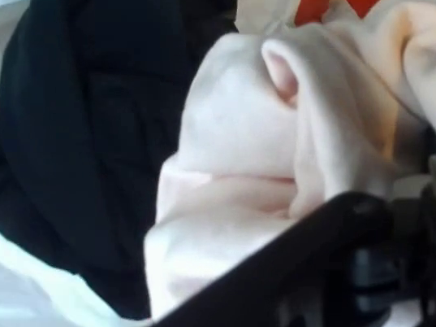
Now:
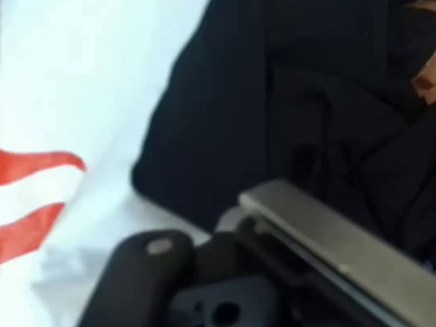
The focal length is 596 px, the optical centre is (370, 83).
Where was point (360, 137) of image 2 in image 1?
[167, 108]
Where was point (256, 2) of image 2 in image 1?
[66, 23]
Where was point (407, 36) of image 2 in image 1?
[204, 33]
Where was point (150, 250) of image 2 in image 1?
on the gripper
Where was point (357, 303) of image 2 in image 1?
on the gripper
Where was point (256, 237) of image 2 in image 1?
on the gripper
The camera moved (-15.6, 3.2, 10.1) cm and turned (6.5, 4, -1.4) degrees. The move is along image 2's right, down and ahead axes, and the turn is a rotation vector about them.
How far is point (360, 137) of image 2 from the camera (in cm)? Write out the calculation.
Match in image 1: (167, 108)
Lens distortion: small
Corrected for the turn = (167, 108) rotated by (-6.5, -4, 1.4) degrees = (115, 172)
Shift in x = 115 - 360 = -245 px
Pixels from centre = 115 - 370 = -255 px
Depth = (focal length * move right - pixels from centre * move ahead) / shift = (596 * (-15.6) - (-255) * 10.1) / (-245) = (-9297.6 - (-2575.5)) / (-245) = -6722.1 / (-245) = 27.4 cm
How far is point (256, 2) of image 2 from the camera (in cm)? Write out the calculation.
Match in image 1: (66, 23)
Lens distortion: small
Corrected for the turn = (66, 23) rotated by (-6.5, -4, 1.4) degrees = (14, 82)
Shift in x = 14 - 256 = -242 px
Pixels from centre = 14 - 370 = -356 px
Depth = (focal length * move right - pixels from centre * move ahead) / shift = (596 * (-15.6) - (-356) * 10.1) / (-242) = (-9297.6 - (-3595.6)) / (-242) = -5702 / (-242) = 23.6 cm
